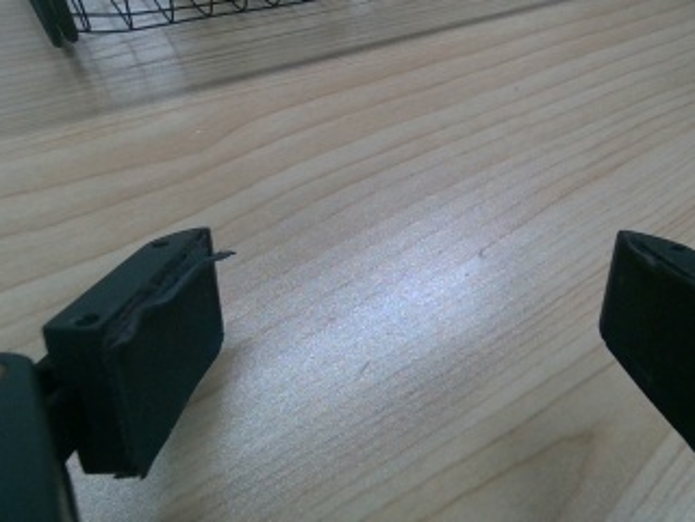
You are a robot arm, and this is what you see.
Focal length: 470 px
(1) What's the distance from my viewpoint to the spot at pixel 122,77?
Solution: Approx. 15.7 centimetres
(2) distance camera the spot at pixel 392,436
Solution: Approx. 10.7 centimetres
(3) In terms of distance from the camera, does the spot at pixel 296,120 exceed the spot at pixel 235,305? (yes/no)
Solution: Yes
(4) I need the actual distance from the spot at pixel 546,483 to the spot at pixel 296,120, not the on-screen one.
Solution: Approx. 12.6 centimetres
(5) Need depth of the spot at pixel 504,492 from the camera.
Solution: Approx. 10.2 centimetres
